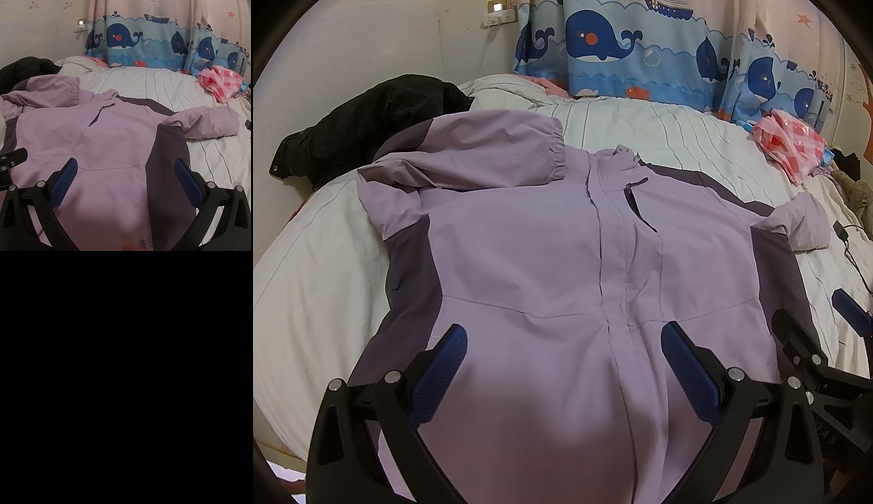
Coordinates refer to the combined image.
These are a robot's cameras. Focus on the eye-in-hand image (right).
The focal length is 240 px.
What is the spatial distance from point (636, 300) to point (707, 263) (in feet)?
0.322

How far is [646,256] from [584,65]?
2.839 feet

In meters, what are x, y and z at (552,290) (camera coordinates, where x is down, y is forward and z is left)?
(0.029, 0.227, 0.011)

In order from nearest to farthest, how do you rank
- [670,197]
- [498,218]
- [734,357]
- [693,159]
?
[734,357], [498,218], [670,197], [693,159]

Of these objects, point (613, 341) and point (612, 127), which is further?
point (612, 127)

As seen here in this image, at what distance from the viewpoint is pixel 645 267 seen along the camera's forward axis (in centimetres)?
23.7

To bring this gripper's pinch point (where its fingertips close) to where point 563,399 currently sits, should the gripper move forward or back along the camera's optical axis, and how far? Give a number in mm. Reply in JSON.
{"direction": "forward", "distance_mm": 35}

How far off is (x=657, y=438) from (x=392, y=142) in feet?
1.580

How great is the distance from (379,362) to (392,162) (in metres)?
0.254

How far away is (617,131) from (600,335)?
23.90 inches

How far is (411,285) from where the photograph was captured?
0.230 m

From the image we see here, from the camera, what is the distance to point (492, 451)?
0.137 m

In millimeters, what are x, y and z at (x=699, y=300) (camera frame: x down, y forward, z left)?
(42, 219, -142)

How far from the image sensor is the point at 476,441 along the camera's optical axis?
14.1cm

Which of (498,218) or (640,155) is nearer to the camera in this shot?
(498,218)

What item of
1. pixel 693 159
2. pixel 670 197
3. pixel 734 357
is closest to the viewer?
pixel 734 357

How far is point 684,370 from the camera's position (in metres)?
0.083

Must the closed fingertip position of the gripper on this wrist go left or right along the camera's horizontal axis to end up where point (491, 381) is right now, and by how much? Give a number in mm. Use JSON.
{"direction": "left", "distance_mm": 60}

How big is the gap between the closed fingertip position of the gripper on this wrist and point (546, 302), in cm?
9.1

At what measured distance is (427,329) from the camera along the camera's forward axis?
0.663ft

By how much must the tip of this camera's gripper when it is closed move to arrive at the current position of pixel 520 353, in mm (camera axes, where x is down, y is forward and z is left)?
(46, 60, 38)

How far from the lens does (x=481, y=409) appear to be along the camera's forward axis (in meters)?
0.158

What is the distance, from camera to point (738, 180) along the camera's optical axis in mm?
454

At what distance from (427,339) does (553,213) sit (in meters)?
0.193

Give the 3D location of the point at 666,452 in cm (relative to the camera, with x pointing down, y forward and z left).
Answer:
(15.5, 13.1, -8.2)

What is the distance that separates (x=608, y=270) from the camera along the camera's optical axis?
24.1 centimetres
